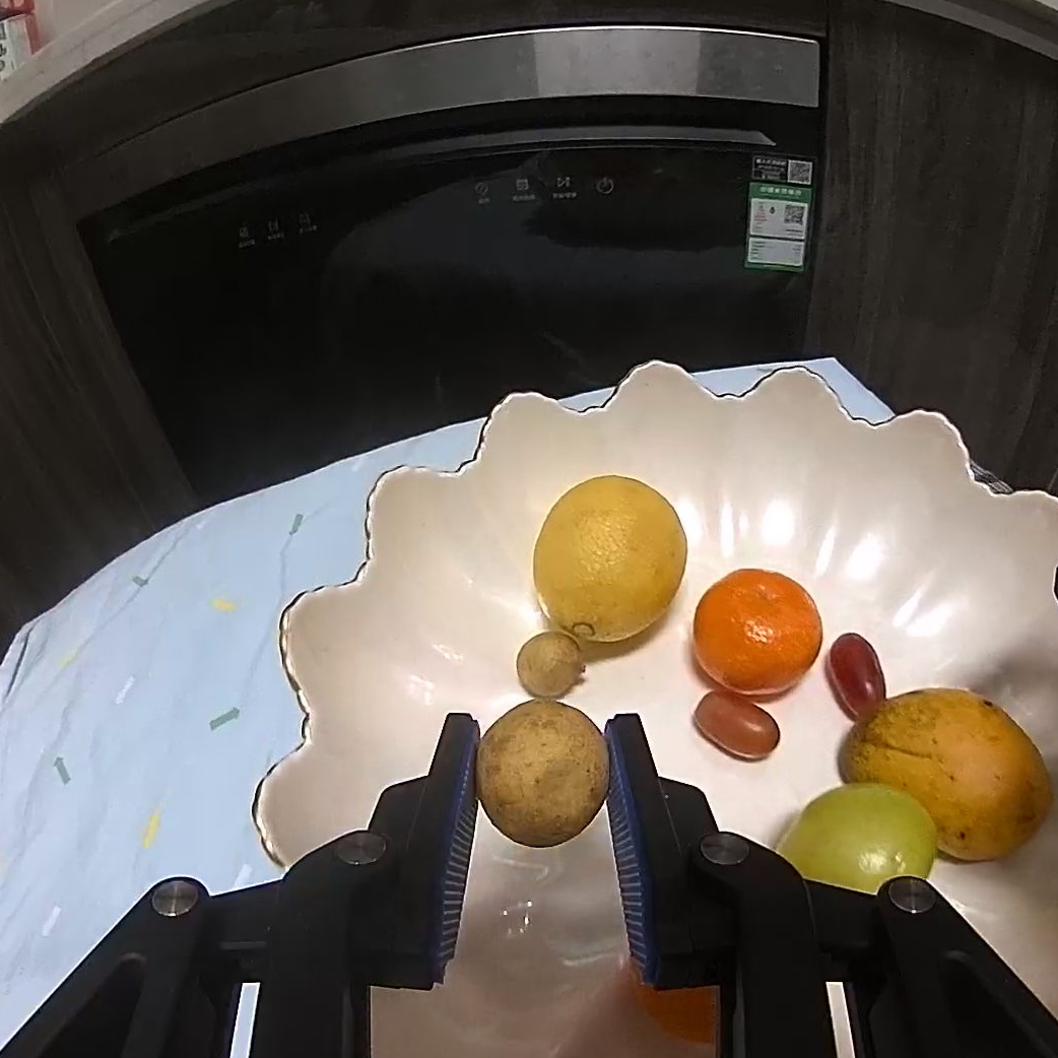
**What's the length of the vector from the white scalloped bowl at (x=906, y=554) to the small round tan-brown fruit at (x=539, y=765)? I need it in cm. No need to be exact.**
20

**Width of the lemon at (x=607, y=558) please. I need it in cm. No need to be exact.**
5

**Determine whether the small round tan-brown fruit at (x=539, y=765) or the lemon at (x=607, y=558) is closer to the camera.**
small round tan-brown fruit

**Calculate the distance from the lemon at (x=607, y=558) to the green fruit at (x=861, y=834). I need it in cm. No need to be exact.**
12

